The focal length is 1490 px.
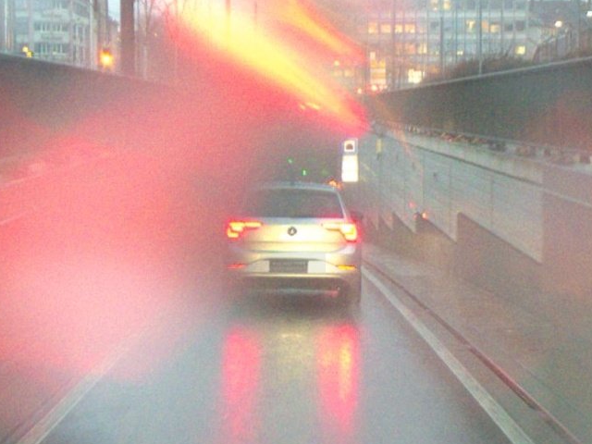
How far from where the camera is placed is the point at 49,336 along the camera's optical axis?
13496mm

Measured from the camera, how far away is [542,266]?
1609 centimetres

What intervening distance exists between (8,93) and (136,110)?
1052 cm

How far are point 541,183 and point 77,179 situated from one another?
16.7 ft

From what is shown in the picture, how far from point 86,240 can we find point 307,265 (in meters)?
2.64

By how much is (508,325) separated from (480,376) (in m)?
3.84

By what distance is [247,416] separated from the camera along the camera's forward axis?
55.7 ft

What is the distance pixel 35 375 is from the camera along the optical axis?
10.9 metres

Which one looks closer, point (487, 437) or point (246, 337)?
point (487, 437)

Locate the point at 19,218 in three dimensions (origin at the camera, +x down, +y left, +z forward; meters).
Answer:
(-0.03, 2.19, 11.84)

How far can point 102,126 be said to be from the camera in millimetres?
18884

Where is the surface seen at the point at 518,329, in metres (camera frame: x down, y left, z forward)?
(1.02, -2.21, 14.87)

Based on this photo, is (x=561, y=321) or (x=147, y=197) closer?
(x=561, y=321)

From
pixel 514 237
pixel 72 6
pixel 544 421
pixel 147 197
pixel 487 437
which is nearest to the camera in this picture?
pixel 487 437

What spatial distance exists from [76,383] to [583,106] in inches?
243

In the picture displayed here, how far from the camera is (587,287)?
1357cm

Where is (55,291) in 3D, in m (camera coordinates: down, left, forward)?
(0.59, 2.16, 13.48)

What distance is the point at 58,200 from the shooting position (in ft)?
46.1

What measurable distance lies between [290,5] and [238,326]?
1685 inches

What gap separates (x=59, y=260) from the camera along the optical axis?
1396 centimetres

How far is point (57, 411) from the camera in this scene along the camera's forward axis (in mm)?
9350

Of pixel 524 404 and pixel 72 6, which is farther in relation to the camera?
pixel 72 6

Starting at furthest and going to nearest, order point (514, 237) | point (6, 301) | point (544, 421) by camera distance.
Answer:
1. point (514, 237)
2. point (6, 301)
3. point (544, 421)
